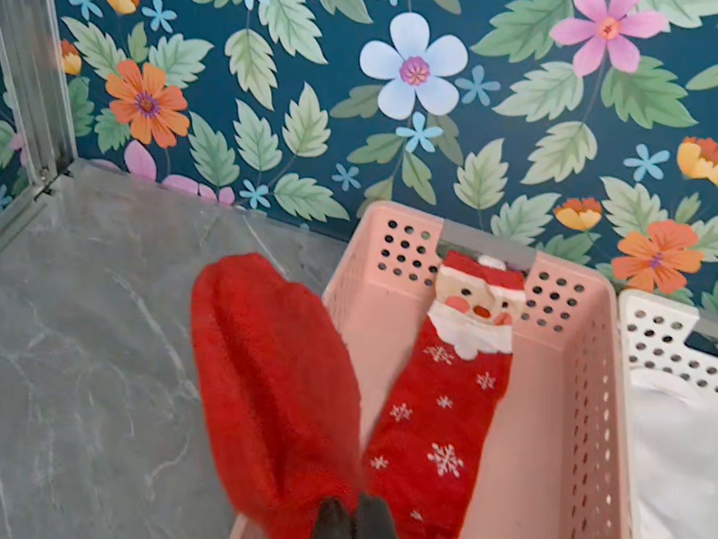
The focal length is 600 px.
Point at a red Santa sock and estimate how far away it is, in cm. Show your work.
Position in the image: (437, 412)
Endpoints: (392, 388), (491, 420)
Span in pixels = √((491 − 392)² + (420 − 388)²) = 104 px
True span ≈ 7.8 cm
Distance from the camera = focal length × true span ÷ span in pixels = 600 × 7.8 ÷ 104 = 45.0 cm
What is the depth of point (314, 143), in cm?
56.1
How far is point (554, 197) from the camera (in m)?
0.534
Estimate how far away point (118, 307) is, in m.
0.494
